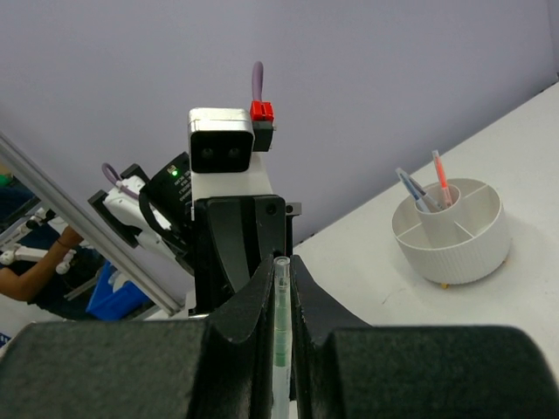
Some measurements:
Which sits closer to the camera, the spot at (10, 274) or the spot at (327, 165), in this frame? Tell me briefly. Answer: The spot at (327, 165) is closer.
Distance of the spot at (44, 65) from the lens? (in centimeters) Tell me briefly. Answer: Looks like 58.1 cm.
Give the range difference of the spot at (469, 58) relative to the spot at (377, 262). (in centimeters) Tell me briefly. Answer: Close to 10.6 cm.
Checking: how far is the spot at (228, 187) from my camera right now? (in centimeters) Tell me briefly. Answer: About 24.4 cm from the camera.
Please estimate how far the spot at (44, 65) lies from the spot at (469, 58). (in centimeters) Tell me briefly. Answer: Just about 81.8 cm.
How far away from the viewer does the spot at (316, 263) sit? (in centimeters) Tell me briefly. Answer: Depth: 70.0 cm.
